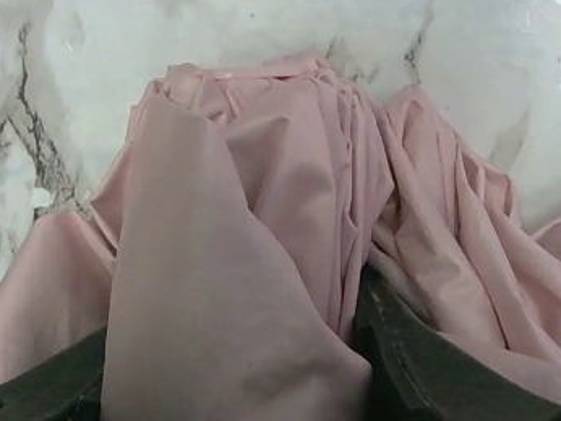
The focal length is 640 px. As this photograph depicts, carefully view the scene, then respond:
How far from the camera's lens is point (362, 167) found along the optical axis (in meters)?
0.125

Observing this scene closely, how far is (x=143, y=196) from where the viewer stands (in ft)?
0.331

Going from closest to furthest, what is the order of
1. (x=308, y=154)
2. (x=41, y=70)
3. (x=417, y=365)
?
(x=417, y=365) < (x=308, y=154) < (x=41, y=70)

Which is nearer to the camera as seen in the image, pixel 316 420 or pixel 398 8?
pixel 316 420

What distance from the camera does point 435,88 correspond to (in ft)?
0.463

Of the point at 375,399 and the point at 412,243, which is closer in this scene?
the point at 375,399

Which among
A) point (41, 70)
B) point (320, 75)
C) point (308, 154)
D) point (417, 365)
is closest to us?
point (417, 365)

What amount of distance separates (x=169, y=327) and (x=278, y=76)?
0.072 meters

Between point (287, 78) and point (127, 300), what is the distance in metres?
0.066

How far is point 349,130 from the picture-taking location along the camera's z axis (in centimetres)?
12.6

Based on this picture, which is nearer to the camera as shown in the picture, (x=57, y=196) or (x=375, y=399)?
(x=375, y=399)

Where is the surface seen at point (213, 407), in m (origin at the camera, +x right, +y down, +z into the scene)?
(-0.009, 0.026, 0.083)

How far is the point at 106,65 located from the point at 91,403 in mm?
104

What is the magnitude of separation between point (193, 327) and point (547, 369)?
0.065 m

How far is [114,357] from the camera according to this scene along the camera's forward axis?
0.293ft

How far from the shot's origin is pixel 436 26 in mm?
138

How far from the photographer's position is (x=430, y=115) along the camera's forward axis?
0.452 feet

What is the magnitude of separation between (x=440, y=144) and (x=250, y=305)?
0.216 feet

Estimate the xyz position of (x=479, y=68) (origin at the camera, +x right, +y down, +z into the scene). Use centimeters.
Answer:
(4.4, -3.1, 13.8)

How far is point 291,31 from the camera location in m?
0.146

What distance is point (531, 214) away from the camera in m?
0.142

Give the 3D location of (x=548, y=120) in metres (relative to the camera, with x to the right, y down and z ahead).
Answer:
(0.059, -0.020, 0.137)
